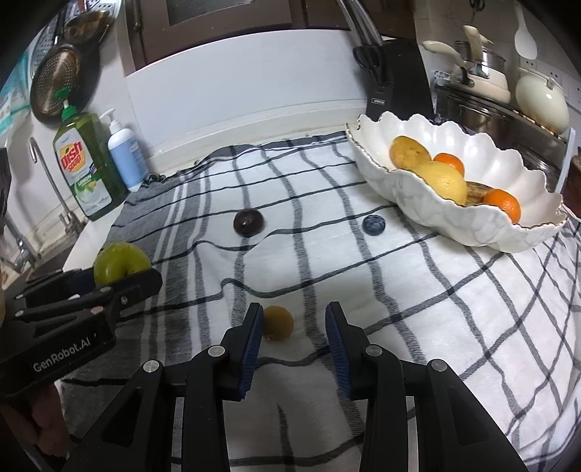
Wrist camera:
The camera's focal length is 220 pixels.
Q: Which of the blueberry near (373, 224) or the small yellow-brown fruit near (277, 322) would come nearer the other if slid leftward in the camera's view?
A: the blueberry
Q: Taking the top-left corner as the origin, which would have the maximum y pixel coordinate, the small yellow-brown fruit near (277, 322) or the dark round fruit near (248, 222)?
A: the small yellow-brown fruit
Q: Pushed sideways the short way to the frame's border, which border does the white scalloped bowl near (453, 217) hit, left or right?
A: right
